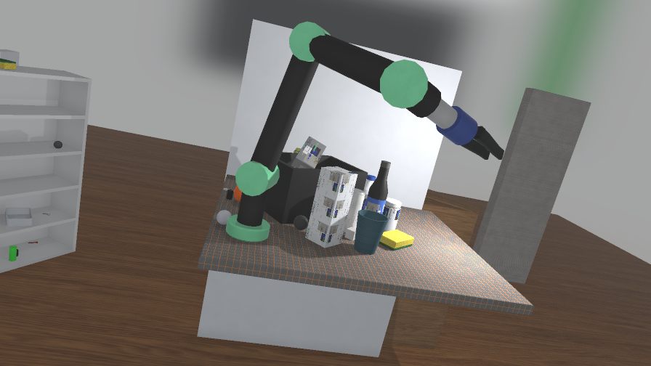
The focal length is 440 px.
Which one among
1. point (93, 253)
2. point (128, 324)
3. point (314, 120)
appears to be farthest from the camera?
point (93, 253)

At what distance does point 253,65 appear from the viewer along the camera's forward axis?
1.703 meters

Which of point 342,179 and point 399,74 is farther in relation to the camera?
point 342,179

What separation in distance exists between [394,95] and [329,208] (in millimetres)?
455

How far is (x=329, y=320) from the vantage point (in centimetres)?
205.2

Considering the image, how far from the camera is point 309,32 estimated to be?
3.231 feet

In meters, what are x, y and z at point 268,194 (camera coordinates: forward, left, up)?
(1.349, 0.175, -0.037)

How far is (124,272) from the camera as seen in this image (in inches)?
93.04

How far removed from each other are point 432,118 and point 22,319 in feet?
6.212

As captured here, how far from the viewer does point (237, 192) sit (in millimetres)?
1368

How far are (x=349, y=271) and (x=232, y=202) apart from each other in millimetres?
482

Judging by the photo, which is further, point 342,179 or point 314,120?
point 314,120

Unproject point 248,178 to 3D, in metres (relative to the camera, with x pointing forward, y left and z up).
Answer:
(1.082, 0.188, 0.012)

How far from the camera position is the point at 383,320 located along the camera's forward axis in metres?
2.090

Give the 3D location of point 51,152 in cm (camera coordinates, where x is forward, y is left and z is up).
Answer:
(216.6, 134.5, 14.8)

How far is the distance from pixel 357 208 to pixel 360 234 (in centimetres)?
13.1

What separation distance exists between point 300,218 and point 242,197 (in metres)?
0.207

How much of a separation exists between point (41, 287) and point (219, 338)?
0.887 metres

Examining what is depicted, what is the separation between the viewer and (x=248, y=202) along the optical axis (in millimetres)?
1111

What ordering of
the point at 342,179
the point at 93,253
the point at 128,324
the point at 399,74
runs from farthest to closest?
the point at 93,253
the point at 128,324
the point at 342,179
the point at 399,74

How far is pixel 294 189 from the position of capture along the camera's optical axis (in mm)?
1278

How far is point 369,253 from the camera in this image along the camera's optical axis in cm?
121.5

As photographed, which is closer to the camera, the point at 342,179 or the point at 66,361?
the point at 342,179
